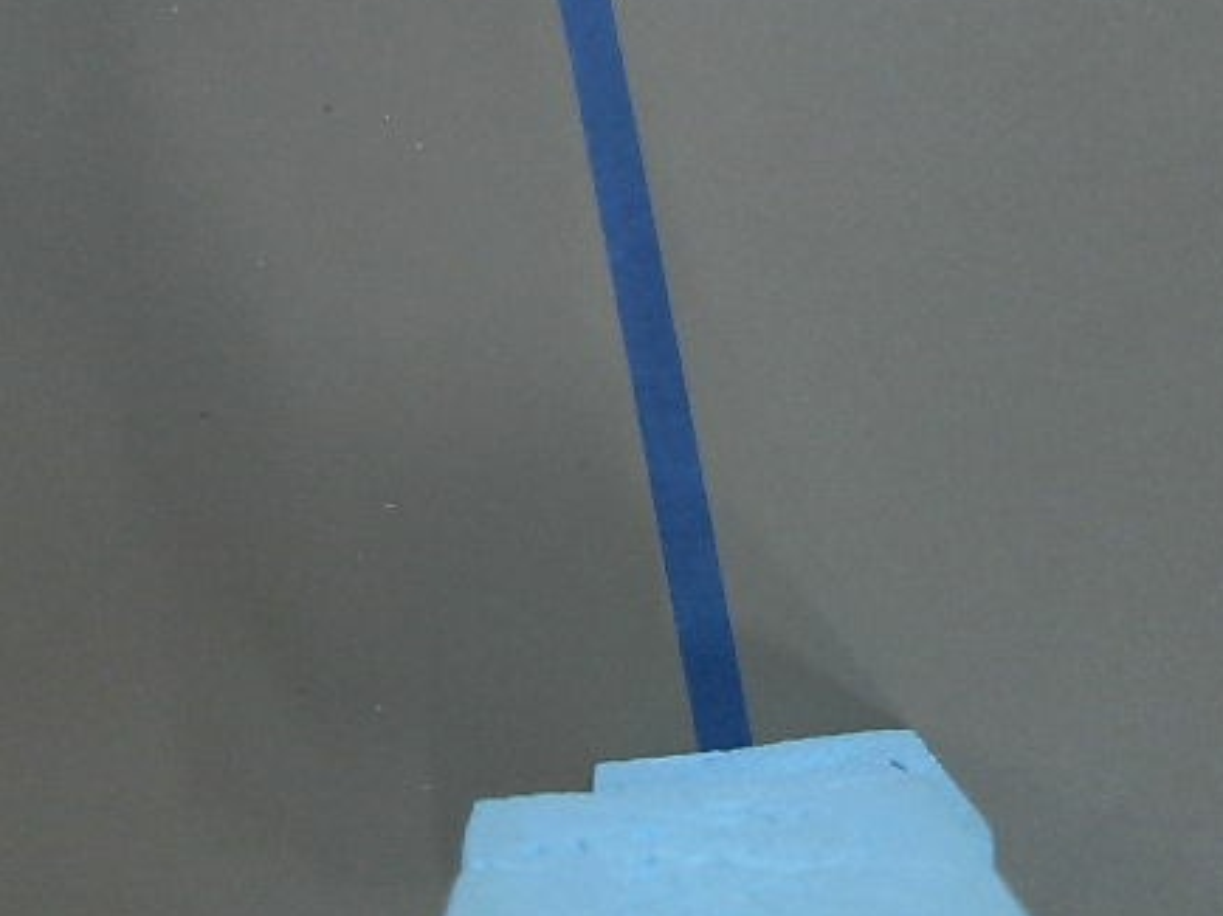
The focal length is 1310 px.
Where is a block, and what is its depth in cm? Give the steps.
Location: (818, 852)
Opposite edges: (466, 851), (990, 851)
Apparent span = 990 − 466 = 524 px
Real span ≈ 6.1 cm
Depth = focal length × real span ÷ apparent span = 1310 × 6.1 ÷ 524 = 15.2 cm
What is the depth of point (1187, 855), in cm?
23.9
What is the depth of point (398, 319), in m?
0.247
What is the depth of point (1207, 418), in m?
0.244
